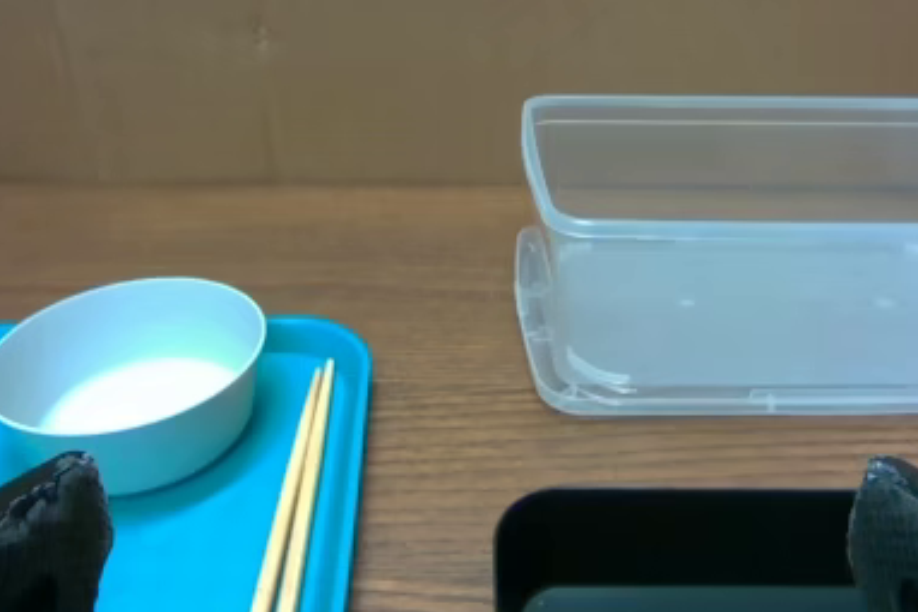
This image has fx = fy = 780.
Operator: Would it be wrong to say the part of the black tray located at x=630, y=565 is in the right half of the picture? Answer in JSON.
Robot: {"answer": "no"}
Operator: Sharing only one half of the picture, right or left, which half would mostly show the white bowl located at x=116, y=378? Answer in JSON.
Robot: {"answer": "left"}
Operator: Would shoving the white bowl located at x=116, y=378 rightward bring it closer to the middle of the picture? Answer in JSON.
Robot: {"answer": "yes"}
